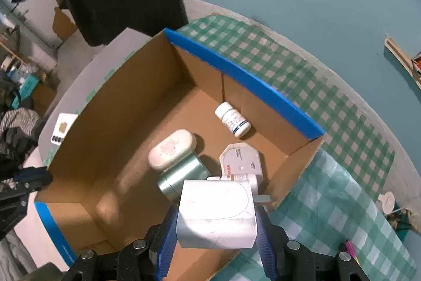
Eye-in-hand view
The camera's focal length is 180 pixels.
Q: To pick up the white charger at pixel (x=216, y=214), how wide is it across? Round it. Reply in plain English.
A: A grasp on the white charger at pixel (x=216, y=214) requires a jaw opening of about 2 inches.
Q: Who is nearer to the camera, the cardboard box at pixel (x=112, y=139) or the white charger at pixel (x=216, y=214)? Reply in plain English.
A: Of the cardboard box at pixel (x=112, y=139) and the white charger at pixel (x=216, y=214), the one in front from the camera's view is the white charger.
